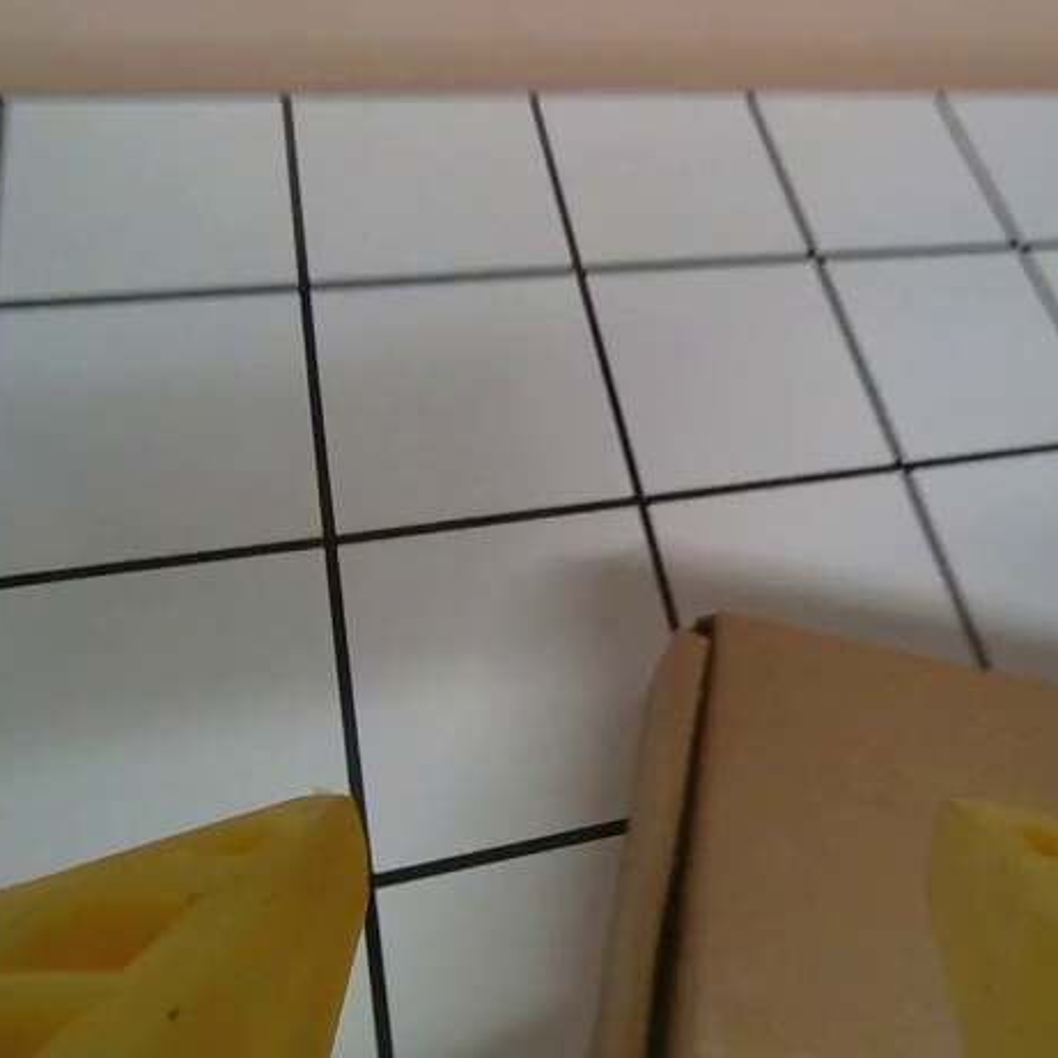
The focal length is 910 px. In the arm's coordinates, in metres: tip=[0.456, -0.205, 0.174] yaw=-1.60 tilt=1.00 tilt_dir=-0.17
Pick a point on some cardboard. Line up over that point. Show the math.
Cardboard: pixel (772, 932)
Spot straight below the gripper: (513, 955)
Error right in the image ≈ 0.050 m
Error up in the image ≈ 0.001 m
Image right, in the arm's axes = (cos(yaw), sin(yaw)) = (cos(-1.60), sin(-1.60)) = (-0.029, -1.000)
Image up, in the arm's axes = (-sin(yaw), cos(yaw)) = (1.000, -0.029)
Move = error right × image right + error up × image up = 0.050 × (-0.029, -1.000) + 0.001 × (1.000, -0.029) = (0.000, -0.050) m
New position = tip + move = (0.456, -0.205) + (0.000, -0.050) = (0.456, -0.255) m
Distance to move = √(0.000² + (-0.050)²) = 0.050 m
Lined up before moving (within 0.02 m)? 0.050 ≥ 0.02, so no
